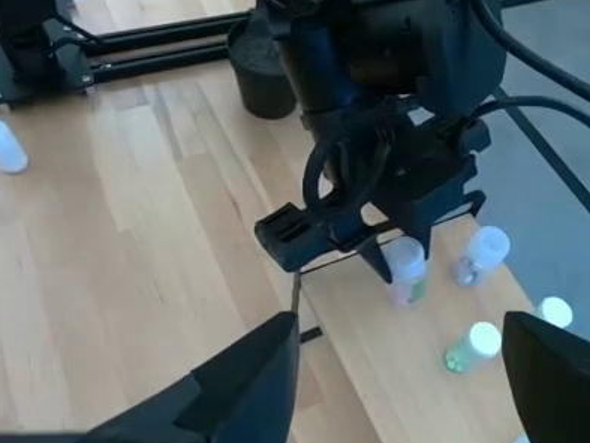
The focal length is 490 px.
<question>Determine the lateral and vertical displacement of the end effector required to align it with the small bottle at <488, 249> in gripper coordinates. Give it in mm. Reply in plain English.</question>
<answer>To center the small bottle at <488, 249> on the tool axis, the gripper moves 109 mm to the right and 87 mm down.</answer>
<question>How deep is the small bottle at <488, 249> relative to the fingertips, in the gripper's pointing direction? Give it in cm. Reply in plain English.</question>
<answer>The gripper's remaining advance to be level with the small bottle at <488, 249> is 29.7 cm.</answer>
